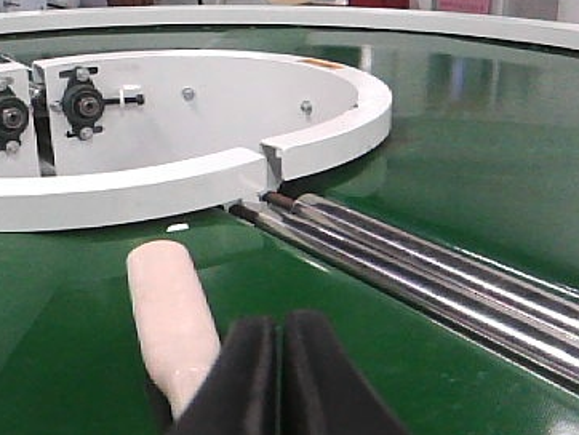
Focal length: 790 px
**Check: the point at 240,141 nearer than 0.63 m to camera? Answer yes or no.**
No.

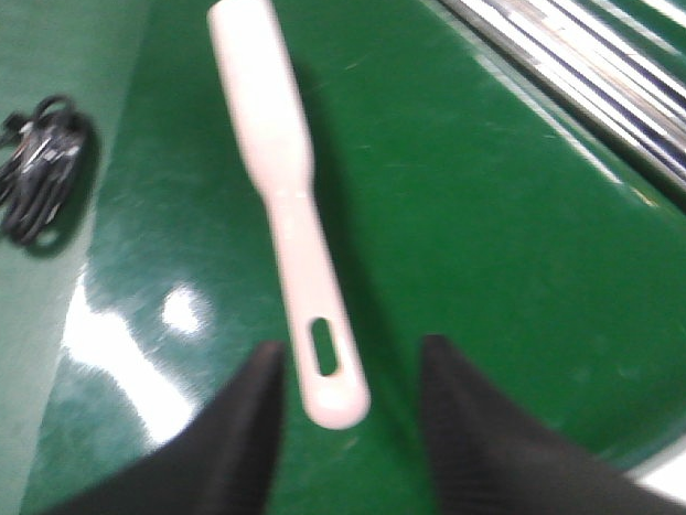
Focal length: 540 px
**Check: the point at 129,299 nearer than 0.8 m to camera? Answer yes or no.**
Yes.

